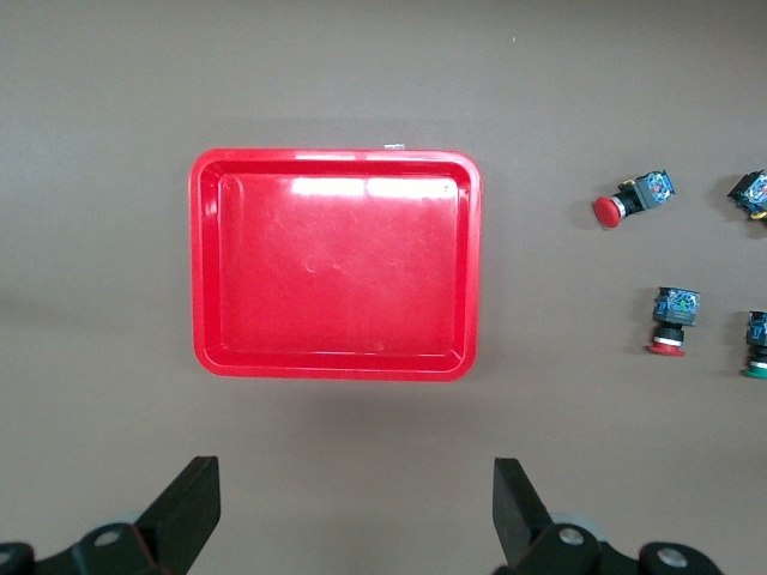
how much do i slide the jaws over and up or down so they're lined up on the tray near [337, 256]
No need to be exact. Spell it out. left fifty-one millimetres, up seventy millimetres
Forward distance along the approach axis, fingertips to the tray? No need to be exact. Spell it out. four hundred twelve millimetres
